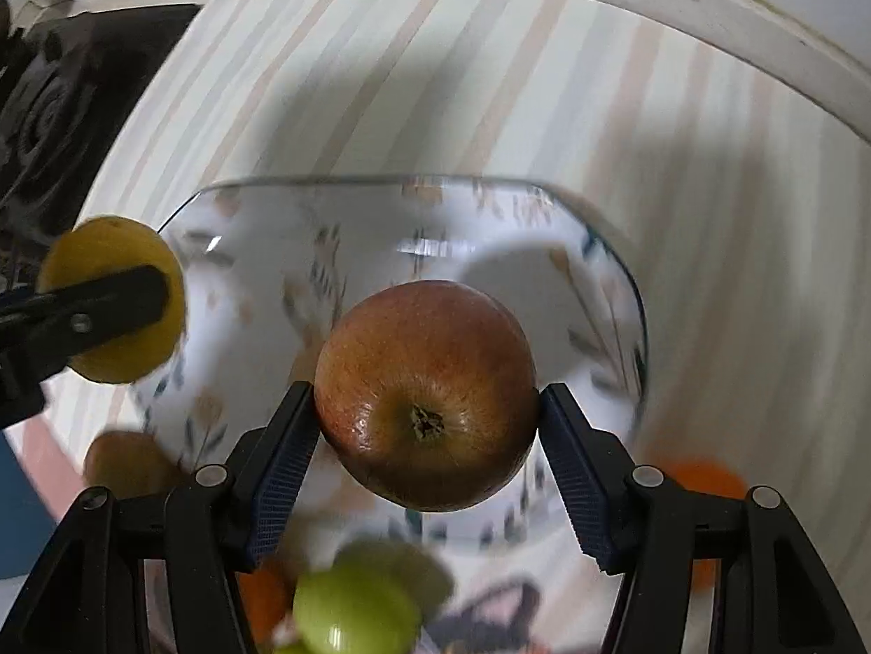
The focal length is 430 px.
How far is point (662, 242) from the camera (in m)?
0.193
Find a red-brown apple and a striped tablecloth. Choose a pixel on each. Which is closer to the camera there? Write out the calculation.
Red-brown apple: pixel (426, 395), depth ≈ 9.5 cm
Striped tablecloth: pixel (746, 237), depth ≈ 18.2 cm
Depths: 9.5 < 18.2
Answer: red-brown apple
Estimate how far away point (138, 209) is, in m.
0.272
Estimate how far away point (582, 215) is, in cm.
20.4
